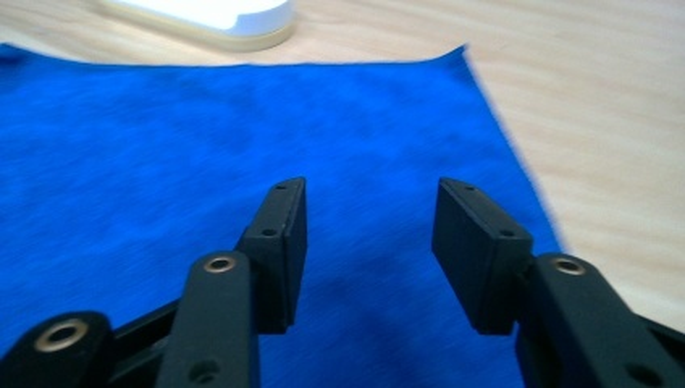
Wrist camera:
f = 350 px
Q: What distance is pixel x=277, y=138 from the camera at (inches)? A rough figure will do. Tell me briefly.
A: Looking through the camera, pixel x=277, y=138 is about 8in away.
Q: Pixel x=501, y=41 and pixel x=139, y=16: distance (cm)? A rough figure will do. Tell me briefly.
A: The estimated distance from pixel x=139, y=16 to pixel x=501, y=41 is 27cm.
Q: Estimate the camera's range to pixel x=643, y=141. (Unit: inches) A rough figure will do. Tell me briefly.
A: Along the camera's viewing axis, pixel x=643, y=141 is 8in out.
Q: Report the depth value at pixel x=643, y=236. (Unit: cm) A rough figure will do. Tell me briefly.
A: The camera is separated from pixel x=643, y=236 by 16cm.
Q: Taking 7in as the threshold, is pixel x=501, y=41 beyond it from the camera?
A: yes
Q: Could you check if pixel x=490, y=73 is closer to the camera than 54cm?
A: yes
